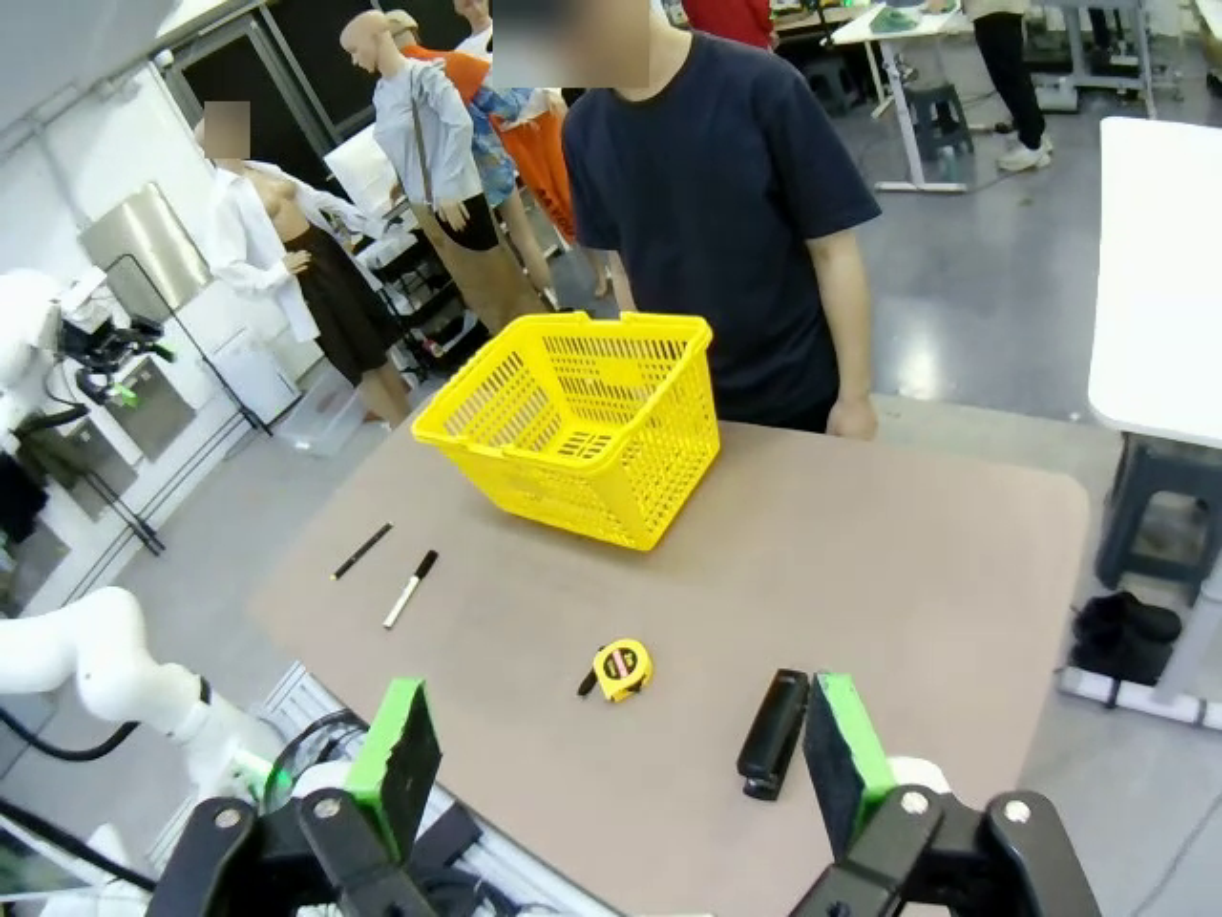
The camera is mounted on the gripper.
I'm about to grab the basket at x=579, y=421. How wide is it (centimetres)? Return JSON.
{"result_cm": 39.5}
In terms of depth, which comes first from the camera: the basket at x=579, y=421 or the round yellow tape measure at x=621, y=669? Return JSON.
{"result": "round yellow tape measure"}
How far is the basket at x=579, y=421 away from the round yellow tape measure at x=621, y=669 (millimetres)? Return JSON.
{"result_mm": 461}
